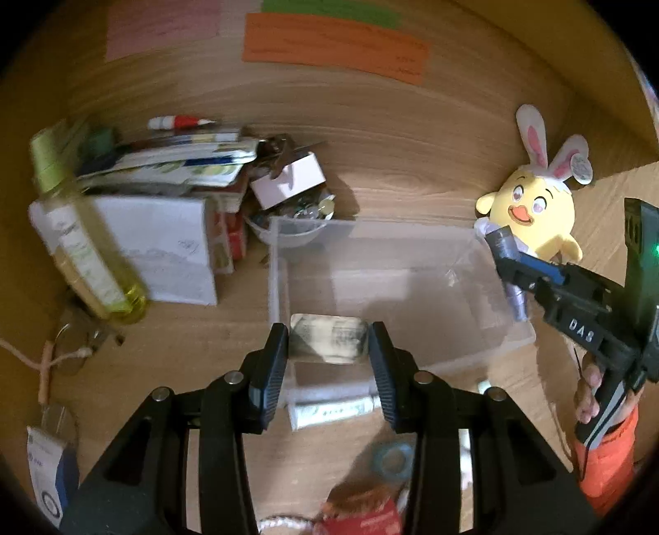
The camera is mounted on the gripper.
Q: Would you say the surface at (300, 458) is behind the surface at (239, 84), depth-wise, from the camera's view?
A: No.
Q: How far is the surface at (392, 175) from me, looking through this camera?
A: 34.6 centimeters.
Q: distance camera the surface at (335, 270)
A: 30.3 centimeters.
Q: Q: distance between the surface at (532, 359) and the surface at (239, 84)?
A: 51.2 centimeters.
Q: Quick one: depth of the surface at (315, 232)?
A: 25.6 centimeters.
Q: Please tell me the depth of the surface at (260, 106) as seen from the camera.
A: 24.1 centimeters.
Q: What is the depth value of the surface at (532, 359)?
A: 25.4 centimeters.
